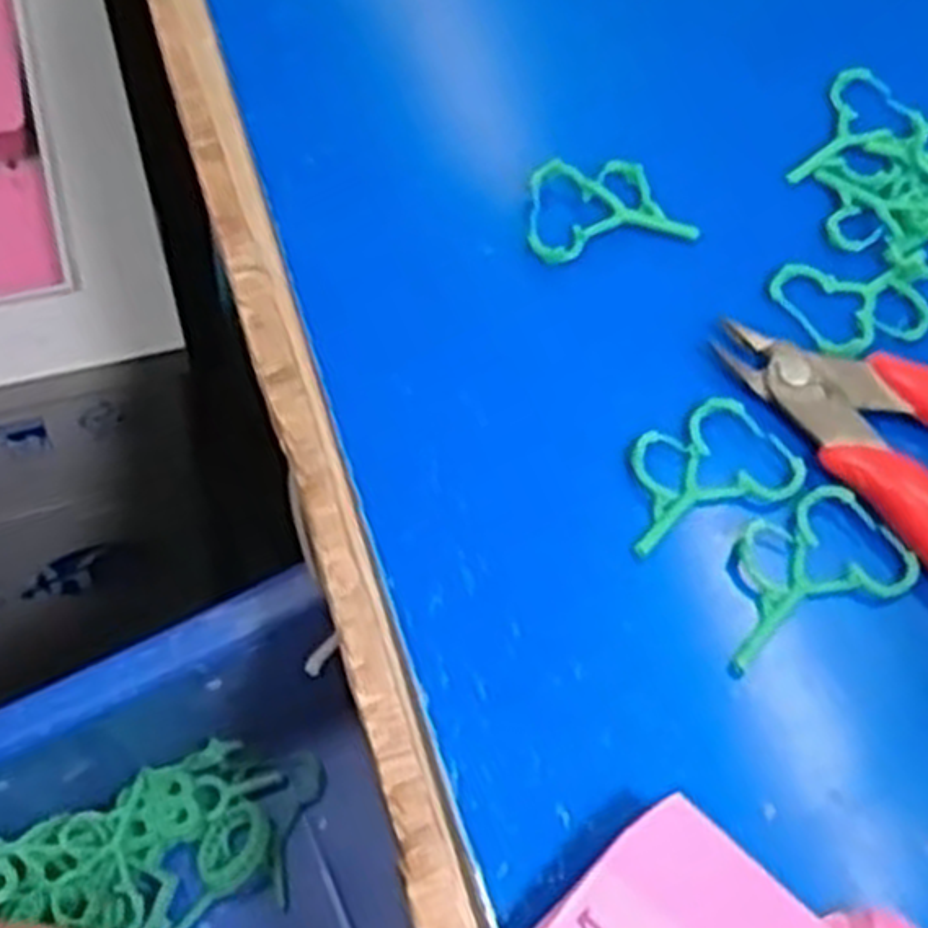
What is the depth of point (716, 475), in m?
0.27
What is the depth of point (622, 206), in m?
0.30
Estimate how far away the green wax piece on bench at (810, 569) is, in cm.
26.1
